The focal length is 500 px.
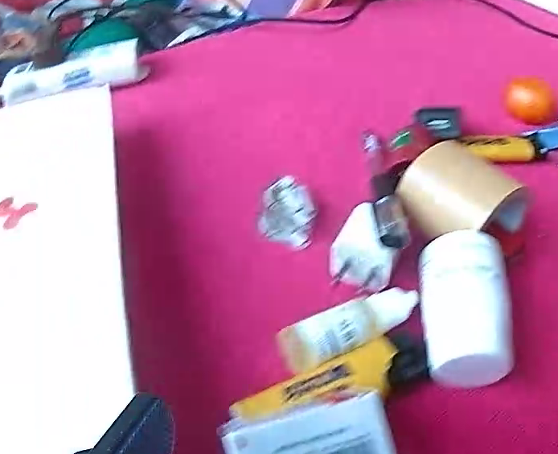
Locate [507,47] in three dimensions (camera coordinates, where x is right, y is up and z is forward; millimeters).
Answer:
(228, 193, 452)

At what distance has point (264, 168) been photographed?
0.302 metres

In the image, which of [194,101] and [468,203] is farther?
[194,101]

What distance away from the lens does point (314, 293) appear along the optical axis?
0.742 ft

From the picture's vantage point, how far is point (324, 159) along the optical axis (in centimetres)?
30.5

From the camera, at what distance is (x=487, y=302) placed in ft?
0.570

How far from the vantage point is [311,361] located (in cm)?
18.6

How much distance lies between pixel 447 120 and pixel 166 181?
17.4cm

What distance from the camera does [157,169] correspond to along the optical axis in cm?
30.8

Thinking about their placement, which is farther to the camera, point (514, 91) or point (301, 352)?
point (514, 91)

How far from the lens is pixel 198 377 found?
0.642ft

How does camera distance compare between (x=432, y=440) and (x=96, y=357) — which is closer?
(x=432, y=440)

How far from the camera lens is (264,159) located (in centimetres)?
30.8

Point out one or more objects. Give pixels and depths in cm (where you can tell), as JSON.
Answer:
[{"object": "brown tape roll", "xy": [457, 187], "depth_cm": 21.5}, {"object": "small dropper bottle", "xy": [340, 332], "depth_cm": 18.9}, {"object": "yellow marker", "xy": [497, 149]}, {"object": "white bottle", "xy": [465, 308], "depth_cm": 17.5}, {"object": "blue binder clip", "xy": [551, 137], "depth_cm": 30.2}]

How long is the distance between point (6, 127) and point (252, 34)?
26.5 centimetres

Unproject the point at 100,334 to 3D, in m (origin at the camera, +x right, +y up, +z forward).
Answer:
(-0.082, -0.046, 0.210)

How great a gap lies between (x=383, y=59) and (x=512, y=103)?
132mm

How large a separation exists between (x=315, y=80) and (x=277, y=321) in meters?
0.239
